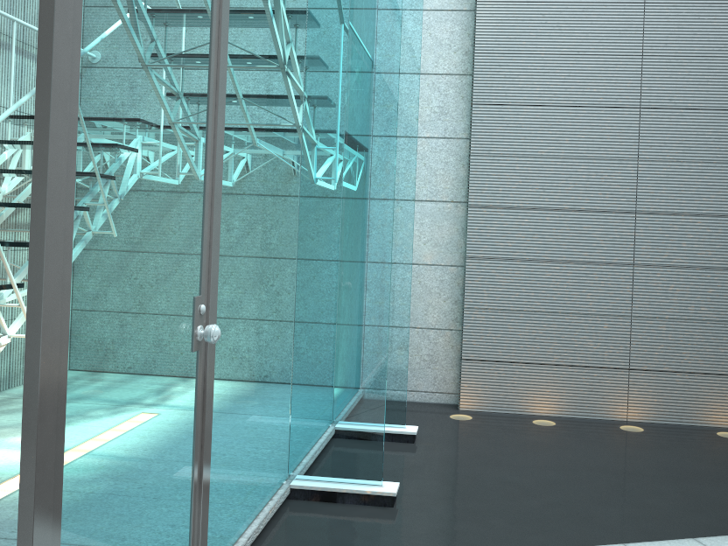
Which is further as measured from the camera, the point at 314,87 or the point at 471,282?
the point at 471,282

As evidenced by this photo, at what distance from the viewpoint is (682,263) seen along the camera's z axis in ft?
14.8

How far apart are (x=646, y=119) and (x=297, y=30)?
248cm

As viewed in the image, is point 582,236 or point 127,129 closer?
point 127,129

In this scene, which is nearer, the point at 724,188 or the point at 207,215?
the point at 207,215

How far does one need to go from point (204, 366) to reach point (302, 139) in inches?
49.0

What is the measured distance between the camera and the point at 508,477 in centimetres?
344

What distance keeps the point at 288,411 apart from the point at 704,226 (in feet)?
9.21

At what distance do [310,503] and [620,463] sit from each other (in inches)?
62.6

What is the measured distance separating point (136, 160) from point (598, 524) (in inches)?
86.1

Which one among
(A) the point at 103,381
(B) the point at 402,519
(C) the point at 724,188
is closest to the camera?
(A) the point at 103,381

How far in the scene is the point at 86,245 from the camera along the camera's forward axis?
1.46 metres

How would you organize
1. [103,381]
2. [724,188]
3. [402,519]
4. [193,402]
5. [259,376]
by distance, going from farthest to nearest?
[724,188], [402,519], [259,376], [193,402], [103,381]

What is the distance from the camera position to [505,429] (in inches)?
170

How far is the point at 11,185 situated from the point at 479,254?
8.66 feet

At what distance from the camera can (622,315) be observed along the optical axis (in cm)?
457

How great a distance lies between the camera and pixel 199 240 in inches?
79.8

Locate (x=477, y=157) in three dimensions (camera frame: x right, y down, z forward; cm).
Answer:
(69, -70, 465)

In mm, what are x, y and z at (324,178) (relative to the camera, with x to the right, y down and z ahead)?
(-157, -372, 3059)

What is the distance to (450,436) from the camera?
412 cm

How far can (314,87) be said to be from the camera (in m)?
3.05

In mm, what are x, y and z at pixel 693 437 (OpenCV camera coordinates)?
(1823, 908, 4269)

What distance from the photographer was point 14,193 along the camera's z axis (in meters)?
4.56
